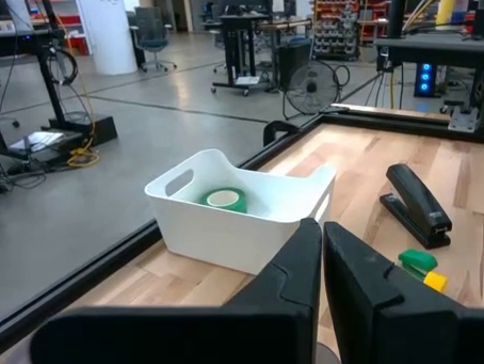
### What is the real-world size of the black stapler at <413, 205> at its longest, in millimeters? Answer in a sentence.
I'd put the black stapler at <413, 205> at 127 mm.

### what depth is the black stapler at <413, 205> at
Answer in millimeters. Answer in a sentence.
I'd say 428 mm.

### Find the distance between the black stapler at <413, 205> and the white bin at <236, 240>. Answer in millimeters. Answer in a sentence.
I get 223 mm.

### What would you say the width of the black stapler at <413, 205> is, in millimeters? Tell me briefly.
Somewhere near 51 mm.

